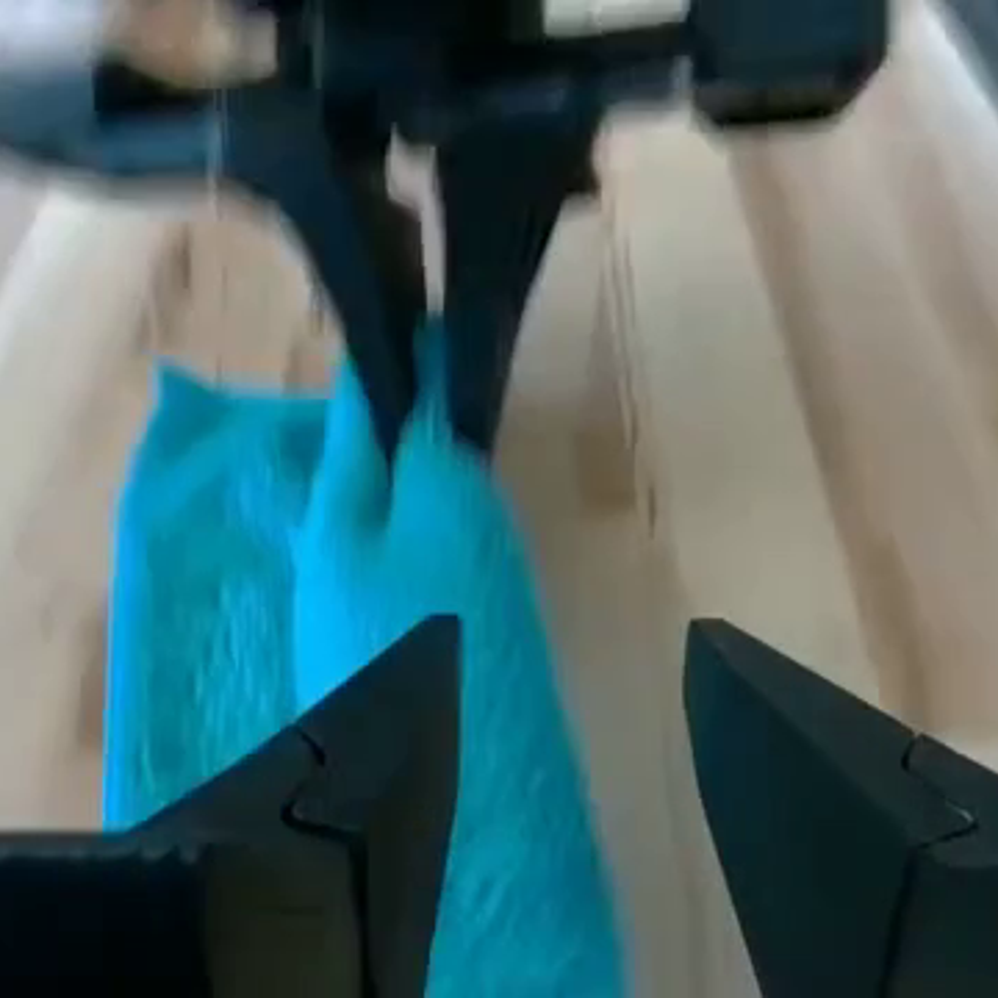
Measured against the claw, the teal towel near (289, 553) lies left.
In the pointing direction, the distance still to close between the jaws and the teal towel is 8.7 centimetres.
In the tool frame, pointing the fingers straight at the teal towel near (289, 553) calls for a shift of 5.9 centimetres left and 2.2 centimetres down.
